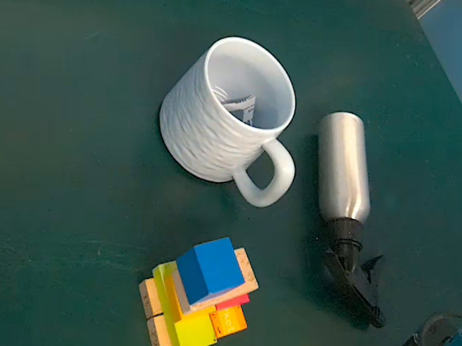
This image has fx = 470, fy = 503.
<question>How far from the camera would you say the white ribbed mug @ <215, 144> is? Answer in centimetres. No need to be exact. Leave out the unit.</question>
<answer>40</answer>
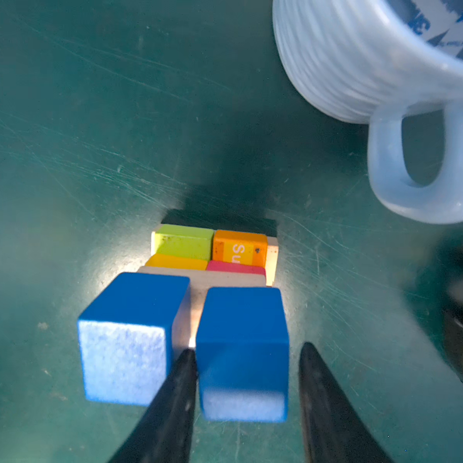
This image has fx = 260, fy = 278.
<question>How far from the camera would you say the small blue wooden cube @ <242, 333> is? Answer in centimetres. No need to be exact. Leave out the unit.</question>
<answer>8</answer>
